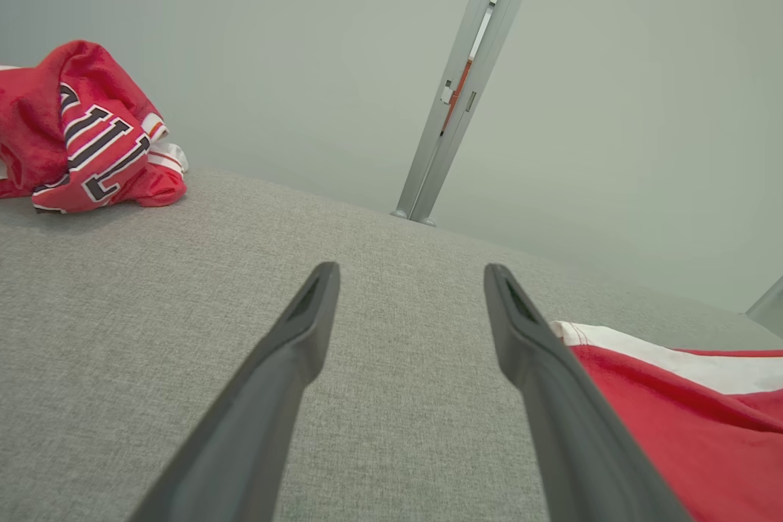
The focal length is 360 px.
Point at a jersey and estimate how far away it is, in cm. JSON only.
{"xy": [65, 134], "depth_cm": 22.8}
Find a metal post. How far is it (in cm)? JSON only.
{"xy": [451, 112], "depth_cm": 66.0}
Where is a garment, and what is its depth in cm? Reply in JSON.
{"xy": [726, 438], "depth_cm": 25.4}
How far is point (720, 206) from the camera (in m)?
0.78
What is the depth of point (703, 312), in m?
0.51
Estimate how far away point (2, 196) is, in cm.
25.5
